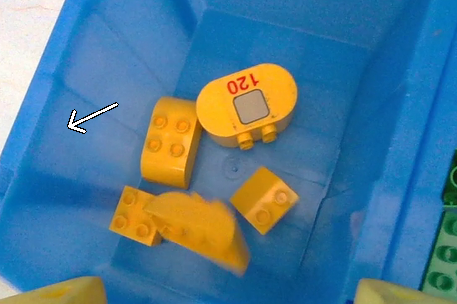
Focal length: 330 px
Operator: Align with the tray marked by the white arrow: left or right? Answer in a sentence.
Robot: For alignment with the tray marked by the white arrow, the direction of travel is left.
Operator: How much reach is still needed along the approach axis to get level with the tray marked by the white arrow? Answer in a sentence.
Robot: The tray marked by the white arrow lies ahead of the gripper tips, along the gripper axis, by 77 millimeters.
